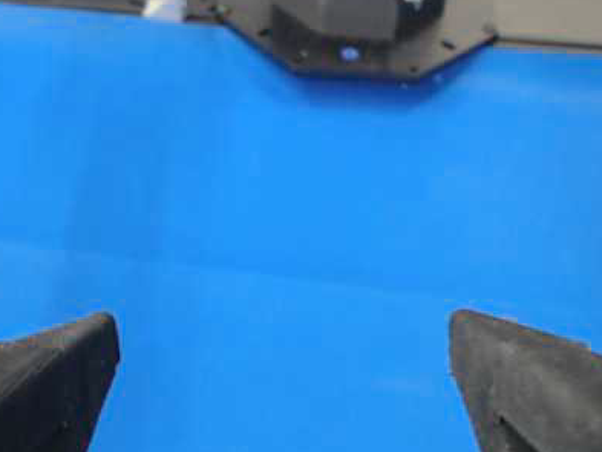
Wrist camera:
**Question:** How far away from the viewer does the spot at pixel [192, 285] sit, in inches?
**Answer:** 21.8 in

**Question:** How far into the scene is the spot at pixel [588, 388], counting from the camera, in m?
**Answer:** 0.107 m

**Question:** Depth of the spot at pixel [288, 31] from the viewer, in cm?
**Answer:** 69.5 cm

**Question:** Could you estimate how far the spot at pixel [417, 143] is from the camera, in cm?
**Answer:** 64.8 cm

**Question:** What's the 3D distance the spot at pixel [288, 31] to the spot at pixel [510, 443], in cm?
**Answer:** 58.8 cm

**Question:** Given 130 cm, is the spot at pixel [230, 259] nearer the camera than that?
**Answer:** Yes

